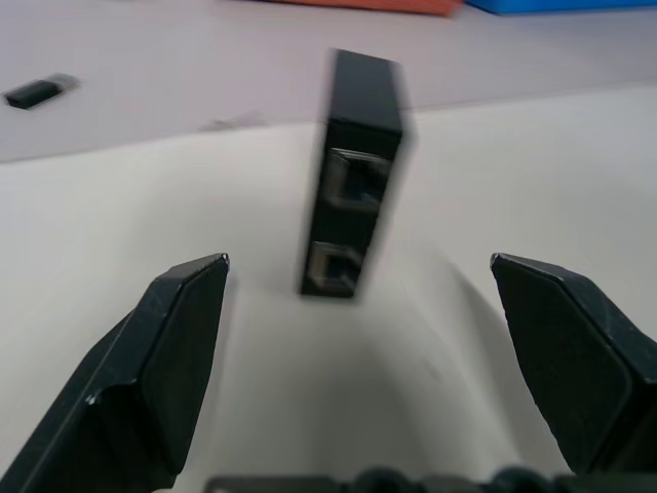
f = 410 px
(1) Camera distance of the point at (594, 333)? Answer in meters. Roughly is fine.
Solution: Approximately 0.06 m.
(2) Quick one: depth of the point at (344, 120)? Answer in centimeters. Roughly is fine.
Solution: Approximately 8 cm.
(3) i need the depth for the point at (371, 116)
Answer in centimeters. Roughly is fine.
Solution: Approximately 8 cm.
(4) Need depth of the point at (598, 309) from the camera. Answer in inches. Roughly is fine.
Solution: Approximately 3 in.
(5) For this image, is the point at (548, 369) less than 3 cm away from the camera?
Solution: No.
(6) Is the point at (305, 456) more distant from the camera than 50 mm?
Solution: Yes.
